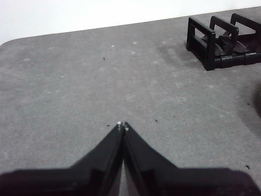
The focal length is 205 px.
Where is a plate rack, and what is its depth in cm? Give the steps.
Position in the image: (220, 41)
Endpoints: (223, 20), (227, 66)
Apparent size = √((227 − 223)² + (66 − 20)²) = 46 px
Physical size ≈ 10.0 cm
Distance from the camera = focal length × physical size ÷ apparent size = 205 × 10.0 ÷ 46 = 44.6 cm
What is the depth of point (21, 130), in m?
0.33
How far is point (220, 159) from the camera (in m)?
0.25
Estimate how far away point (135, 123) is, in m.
0.31
